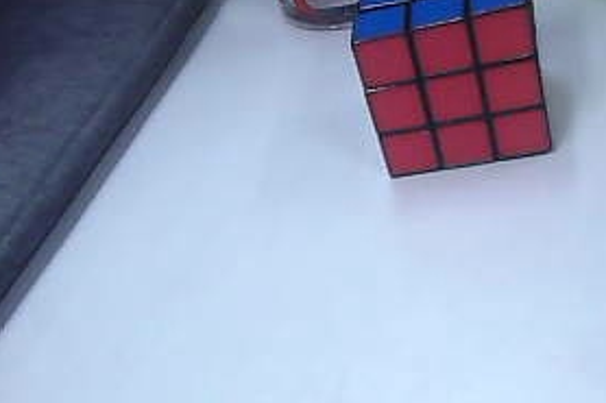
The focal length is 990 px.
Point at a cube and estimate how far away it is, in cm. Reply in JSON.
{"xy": [443, 46], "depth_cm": 32.3}
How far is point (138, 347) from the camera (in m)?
0.325
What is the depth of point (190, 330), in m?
0.325
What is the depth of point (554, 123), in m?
0.360
